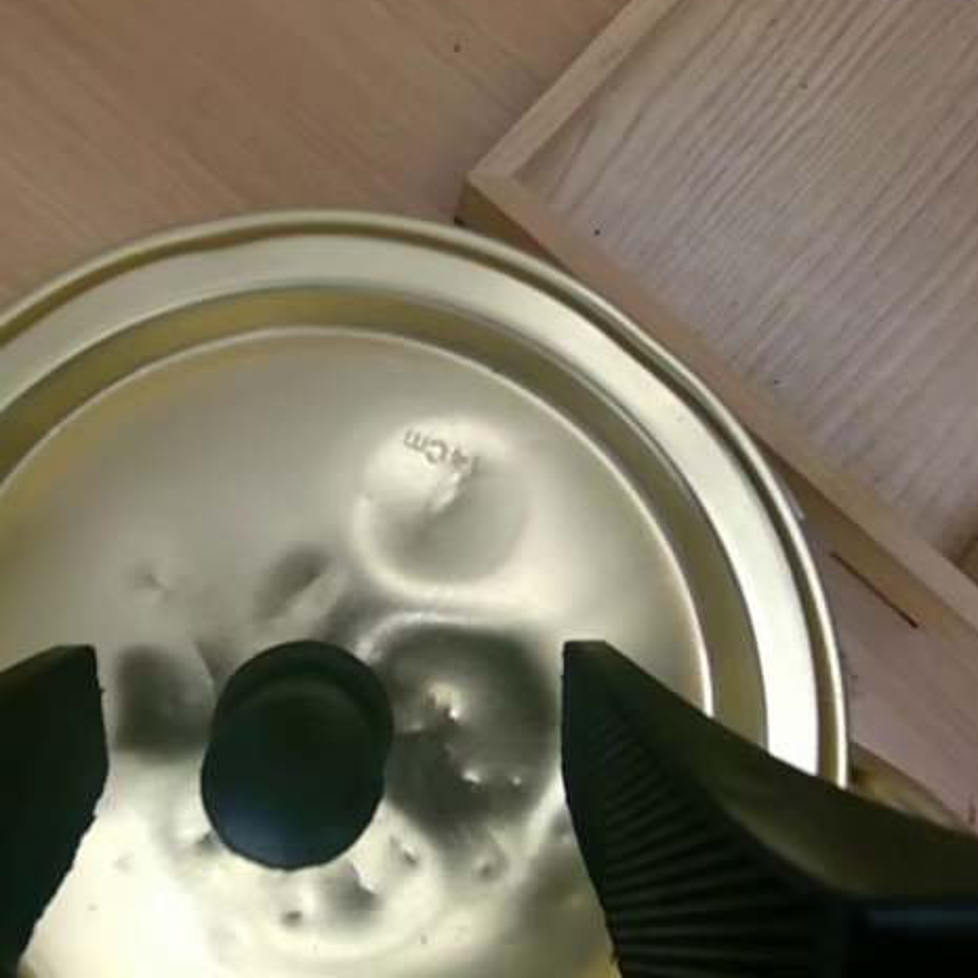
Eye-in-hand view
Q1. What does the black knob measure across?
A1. about 2.3 cm

